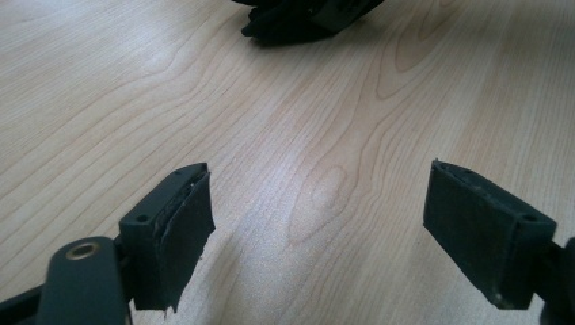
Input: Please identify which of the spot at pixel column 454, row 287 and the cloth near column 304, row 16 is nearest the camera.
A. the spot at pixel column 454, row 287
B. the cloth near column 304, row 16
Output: A.
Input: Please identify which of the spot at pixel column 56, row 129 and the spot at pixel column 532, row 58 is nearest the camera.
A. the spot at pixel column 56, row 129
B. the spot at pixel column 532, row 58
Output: A.
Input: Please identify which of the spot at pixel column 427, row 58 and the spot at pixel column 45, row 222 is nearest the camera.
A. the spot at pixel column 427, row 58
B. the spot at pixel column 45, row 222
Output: B.
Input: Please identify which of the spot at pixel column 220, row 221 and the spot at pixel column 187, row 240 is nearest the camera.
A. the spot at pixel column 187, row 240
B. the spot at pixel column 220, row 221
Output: A.
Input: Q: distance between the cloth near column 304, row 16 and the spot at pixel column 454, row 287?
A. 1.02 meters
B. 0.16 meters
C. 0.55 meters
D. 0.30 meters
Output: B.
